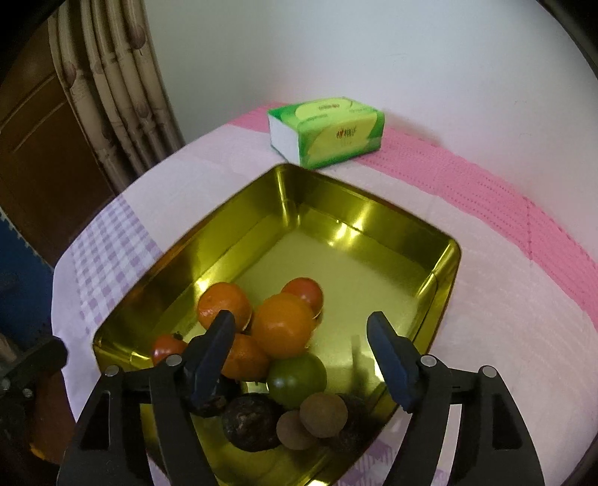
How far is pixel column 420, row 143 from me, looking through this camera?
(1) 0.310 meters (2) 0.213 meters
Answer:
1
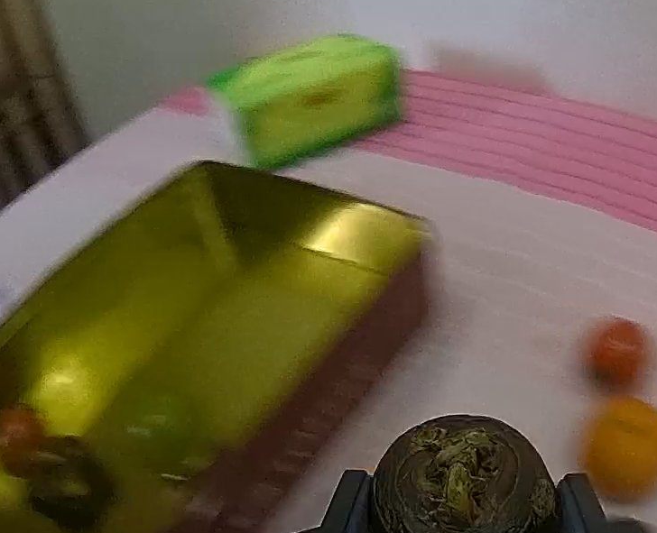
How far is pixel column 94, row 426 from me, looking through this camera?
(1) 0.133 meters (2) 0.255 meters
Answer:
2
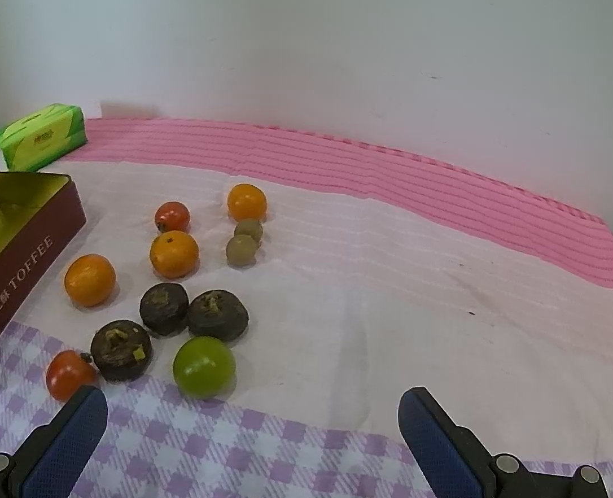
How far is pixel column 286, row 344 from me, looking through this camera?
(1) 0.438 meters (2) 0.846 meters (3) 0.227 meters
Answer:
3
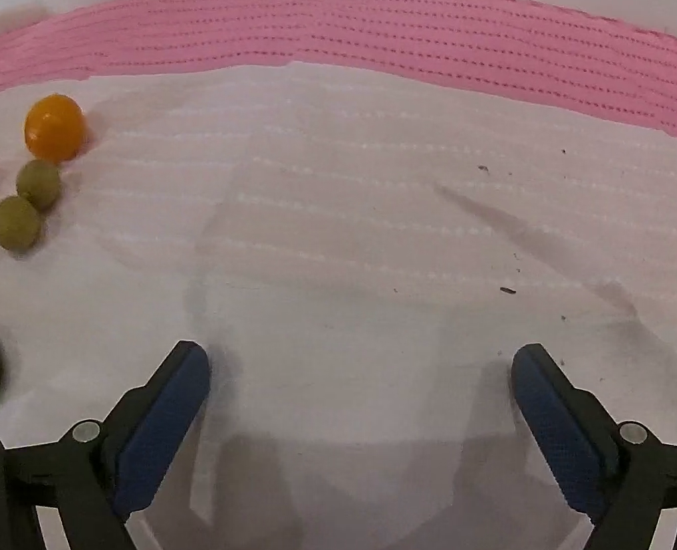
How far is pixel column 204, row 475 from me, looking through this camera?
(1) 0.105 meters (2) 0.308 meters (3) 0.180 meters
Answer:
1
